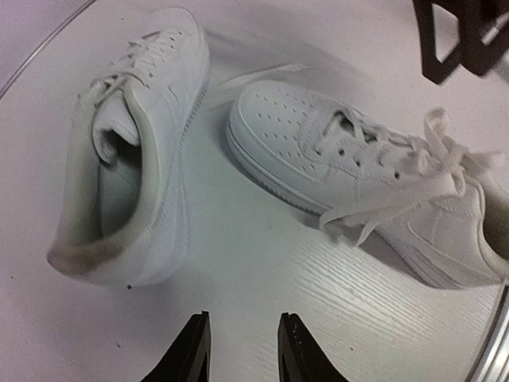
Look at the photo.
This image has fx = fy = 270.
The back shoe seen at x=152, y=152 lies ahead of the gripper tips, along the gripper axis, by 3 inches.
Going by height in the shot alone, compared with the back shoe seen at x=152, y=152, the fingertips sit lower.
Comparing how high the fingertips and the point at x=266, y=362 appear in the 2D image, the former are higher.
